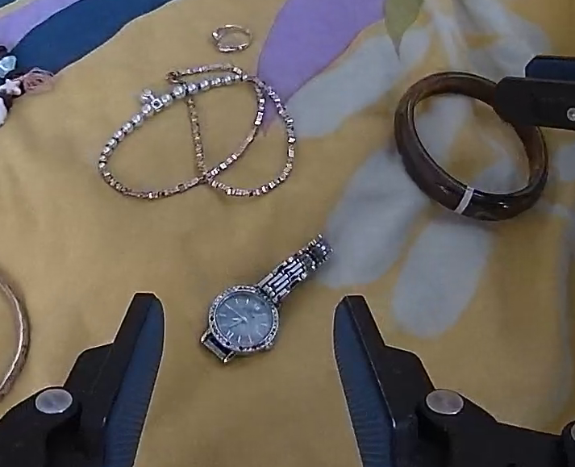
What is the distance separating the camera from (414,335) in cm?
16.7

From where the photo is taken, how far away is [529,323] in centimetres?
16.9

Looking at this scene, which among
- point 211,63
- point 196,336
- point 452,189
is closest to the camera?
point 196,336

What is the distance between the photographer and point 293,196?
18.9cm

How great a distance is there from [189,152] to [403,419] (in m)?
0.146

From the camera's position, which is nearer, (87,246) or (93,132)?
(87,246)

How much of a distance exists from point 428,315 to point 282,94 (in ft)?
0.370

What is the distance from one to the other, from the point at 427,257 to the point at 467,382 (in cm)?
4.9

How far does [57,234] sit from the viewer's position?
0.566 ft

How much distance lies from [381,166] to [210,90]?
8.3cm

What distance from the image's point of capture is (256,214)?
0.603 feet

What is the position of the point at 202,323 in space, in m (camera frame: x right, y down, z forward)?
(-0.028, 0.031, 0.163)

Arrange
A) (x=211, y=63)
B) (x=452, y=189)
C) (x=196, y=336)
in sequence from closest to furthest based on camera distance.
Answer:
1. (x=196, y=336)
2. (x=452, y=189)
3. (x=211, y=63)

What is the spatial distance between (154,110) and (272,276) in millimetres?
91

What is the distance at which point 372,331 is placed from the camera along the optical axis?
0.101 metres

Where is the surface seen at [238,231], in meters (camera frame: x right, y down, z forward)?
(-0.018, -0.001, 0.180)

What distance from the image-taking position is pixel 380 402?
0.276 feet

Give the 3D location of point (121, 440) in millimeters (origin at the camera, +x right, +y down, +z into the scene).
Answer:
(-28, 37, 78)

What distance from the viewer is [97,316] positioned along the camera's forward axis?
0.524ft

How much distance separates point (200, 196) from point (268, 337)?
0.060 meters

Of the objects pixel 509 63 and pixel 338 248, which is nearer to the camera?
pixel 338 248

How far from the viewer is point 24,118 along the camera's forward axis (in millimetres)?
198

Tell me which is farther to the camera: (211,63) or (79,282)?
(211,63)
